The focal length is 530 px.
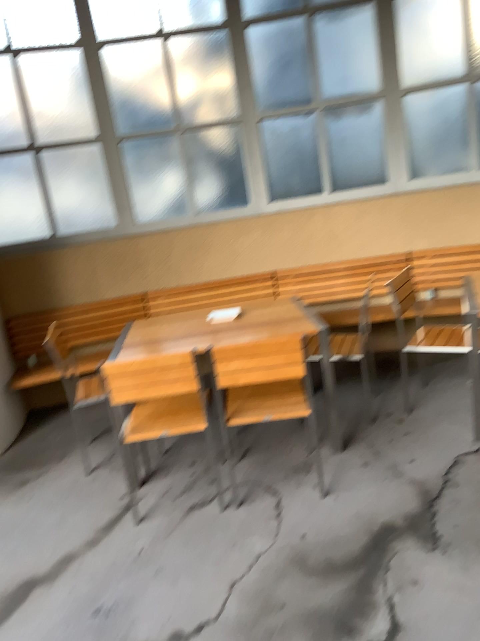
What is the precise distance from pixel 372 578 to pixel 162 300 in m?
2.83

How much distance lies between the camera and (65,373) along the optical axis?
4051 mm

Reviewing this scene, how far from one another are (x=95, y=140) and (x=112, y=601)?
334cm

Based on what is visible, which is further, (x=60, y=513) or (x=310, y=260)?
(x=310, y=260)

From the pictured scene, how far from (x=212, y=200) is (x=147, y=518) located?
268 centimetres

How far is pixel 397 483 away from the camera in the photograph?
2631 mm

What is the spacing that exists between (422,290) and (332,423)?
1.51m

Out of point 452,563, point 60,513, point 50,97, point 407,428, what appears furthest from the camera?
point 50,97

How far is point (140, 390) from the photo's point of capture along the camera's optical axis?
2.45 m

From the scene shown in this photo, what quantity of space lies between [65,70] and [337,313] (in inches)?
110

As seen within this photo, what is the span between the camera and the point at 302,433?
3297mm

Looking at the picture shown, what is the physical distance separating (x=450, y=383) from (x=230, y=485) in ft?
5.87

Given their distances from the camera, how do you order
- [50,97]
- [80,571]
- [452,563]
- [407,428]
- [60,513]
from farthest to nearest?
[50,97]
[407,428]
[60,513]
[80,571]
[452,563]

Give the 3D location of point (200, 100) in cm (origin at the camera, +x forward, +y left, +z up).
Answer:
(427, 31, 171)

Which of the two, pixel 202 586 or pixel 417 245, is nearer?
pixel 202 586

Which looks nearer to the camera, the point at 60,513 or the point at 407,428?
the point at 60,513

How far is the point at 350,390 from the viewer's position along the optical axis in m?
3.79

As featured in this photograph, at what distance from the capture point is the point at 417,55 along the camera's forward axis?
4051mm

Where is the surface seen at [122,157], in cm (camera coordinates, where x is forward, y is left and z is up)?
(427, 94, 125)

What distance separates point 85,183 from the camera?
14.0 ft

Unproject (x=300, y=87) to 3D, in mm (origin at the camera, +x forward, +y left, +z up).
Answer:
(4234, -488, 1799)

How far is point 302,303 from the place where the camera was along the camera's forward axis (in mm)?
4324

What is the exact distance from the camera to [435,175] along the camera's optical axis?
4.25 meters
